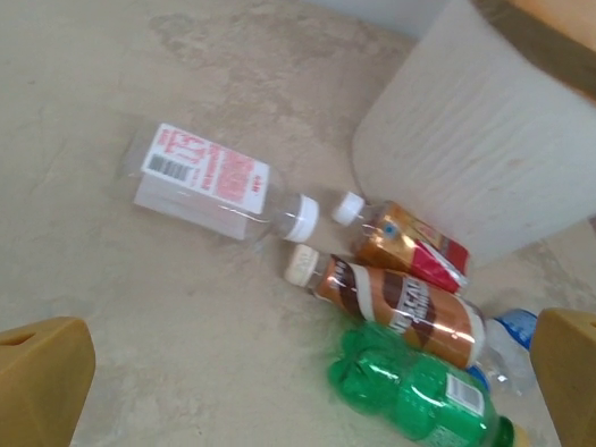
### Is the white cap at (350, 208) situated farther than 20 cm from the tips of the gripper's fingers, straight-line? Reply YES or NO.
YES

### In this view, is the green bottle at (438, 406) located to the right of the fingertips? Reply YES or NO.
YES

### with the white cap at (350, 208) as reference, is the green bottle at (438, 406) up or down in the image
down

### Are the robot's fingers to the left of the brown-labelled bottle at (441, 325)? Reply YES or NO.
YES

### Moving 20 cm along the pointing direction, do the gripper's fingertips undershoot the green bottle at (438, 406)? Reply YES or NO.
NO

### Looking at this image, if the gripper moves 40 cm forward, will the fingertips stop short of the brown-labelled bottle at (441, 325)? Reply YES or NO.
NO

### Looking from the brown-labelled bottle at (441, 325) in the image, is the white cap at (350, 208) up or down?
up

